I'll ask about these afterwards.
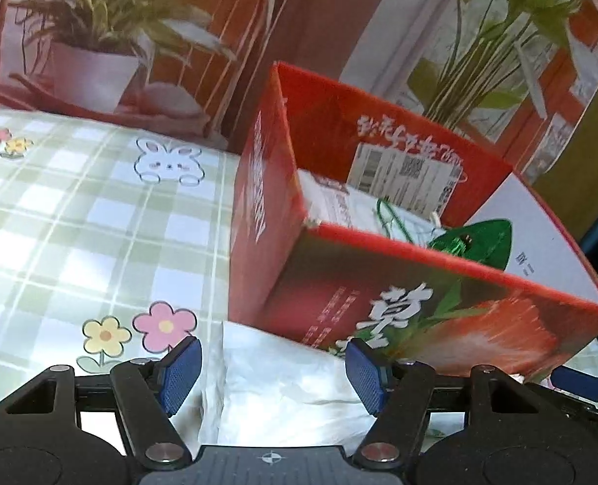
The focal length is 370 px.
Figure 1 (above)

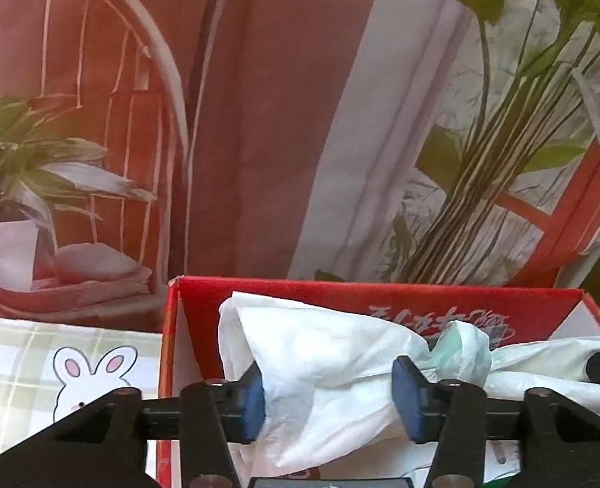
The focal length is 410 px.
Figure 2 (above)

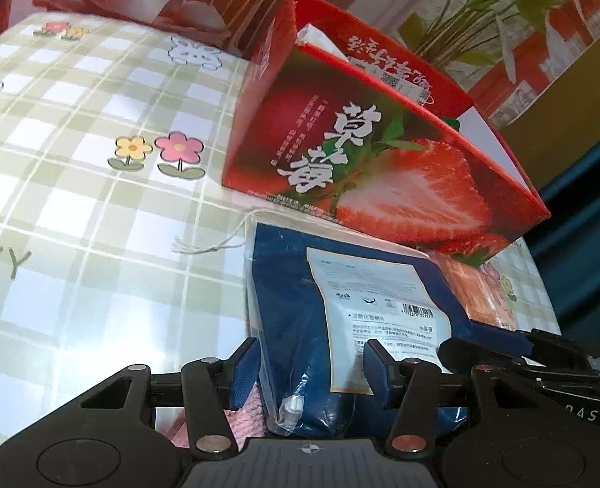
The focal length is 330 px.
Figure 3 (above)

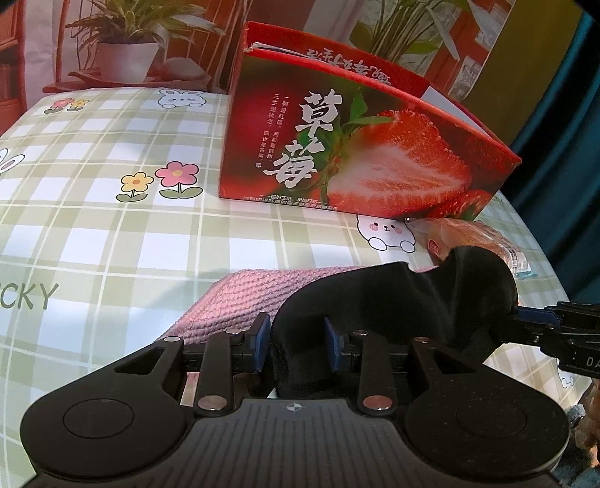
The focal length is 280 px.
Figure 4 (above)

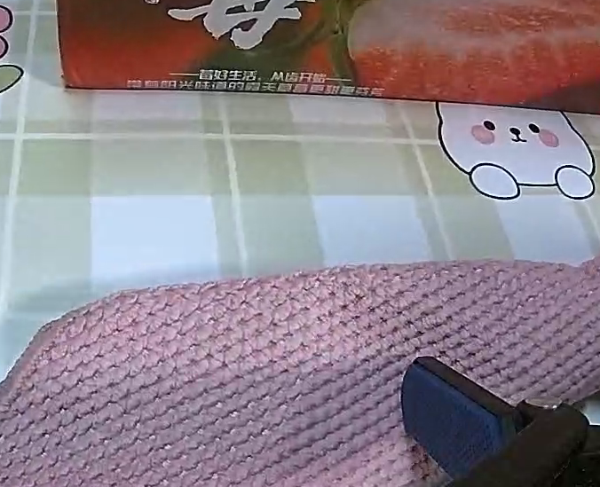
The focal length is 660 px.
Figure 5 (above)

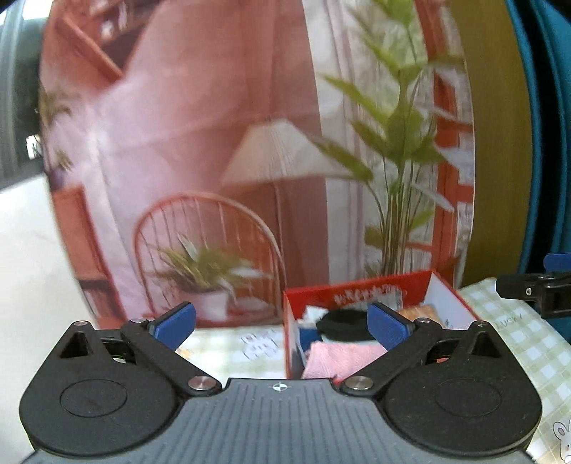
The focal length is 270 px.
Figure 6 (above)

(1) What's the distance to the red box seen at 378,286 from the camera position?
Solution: roughly 47.7 cm
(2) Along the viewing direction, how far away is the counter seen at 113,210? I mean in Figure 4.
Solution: roughly 18.5 cm
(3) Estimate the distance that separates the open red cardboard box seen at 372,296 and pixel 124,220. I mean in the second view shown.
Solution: roughly 23.1 cm
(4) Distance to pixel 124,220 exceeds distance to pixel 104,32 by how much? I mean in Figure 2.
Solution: roughly 10.4 cm
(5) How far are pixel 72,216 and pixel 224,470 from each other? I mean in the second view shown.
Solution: roughly 33.0 cm
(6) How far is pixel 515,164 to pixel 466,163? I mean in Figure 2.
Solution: roughly 5.7 cm
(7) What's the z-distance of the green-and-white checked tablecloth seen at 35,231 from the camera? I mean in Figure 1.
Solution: roughly 21.8 cm
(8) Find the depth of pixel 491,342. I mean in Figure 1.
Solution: roughly 20.0 cm
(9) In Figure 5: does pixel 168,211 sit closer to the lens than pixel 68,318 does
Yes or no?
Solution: no
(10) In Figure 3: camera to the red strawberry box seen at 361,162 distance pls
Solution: roughly 22.9 cm
